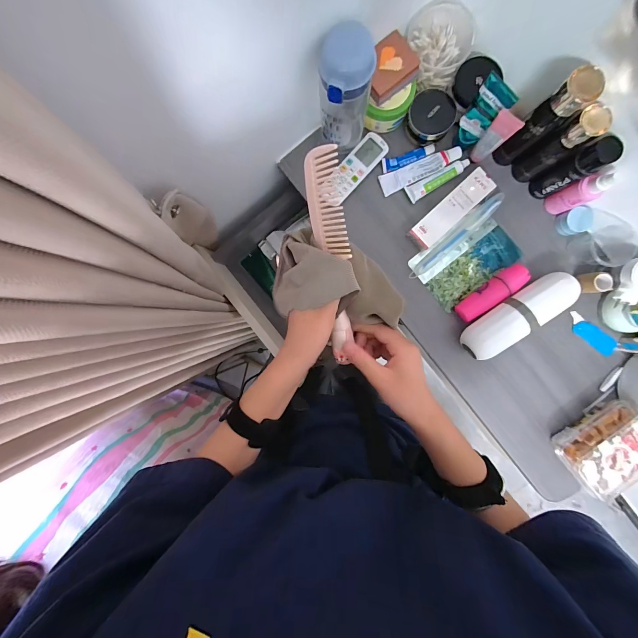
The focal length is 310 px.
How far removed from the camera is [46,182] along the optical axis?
163mm

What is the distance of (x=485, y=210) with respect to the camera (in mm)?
539

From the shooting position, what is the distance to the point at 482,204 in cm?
53.4

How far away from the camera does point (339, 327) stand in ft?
1.086

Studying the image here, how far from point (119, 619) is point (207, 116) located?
49.8 cm

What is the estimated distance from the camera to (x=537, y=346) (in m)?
0.551

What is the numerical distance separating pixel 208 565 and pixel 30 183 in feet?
0.833

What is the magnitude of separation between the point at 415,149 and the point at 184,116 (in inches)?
15.04

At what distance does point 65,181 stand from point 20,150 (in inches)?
1.16

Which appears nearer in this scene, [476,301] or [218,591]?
[218,591]

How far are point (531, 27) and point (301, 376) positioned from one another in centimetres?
76.4

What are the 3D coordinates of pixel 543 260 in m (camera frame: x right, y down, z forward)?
(0.437, -0.114, 0.595)

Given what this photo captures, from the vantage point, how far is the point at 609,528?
1374 mm

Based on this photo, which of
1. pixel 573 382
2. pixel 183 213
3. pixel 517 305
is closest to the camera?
pixel 183 213

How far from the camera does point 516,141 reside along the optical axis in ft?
1.631

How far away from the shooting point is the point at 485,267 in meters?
0.554

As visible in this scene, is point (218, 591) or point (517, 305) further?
point (517, 305)

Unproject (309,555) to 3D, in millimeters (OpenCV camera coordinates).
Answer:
(-7, 176, 227)

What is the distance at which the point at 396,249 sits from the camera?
0.570m

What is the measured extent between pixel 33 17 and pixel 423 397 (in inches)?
17.53

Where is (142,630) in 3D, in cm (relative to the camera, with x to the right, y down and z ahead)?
(-10.0, 17.5, 17.2)

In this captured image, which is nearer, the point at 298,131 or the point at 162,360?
the point at 162,360

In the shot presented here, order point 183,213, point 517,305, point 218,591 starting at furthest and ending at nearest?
1. point 517,305
2. point 183,213
3. point 218,591
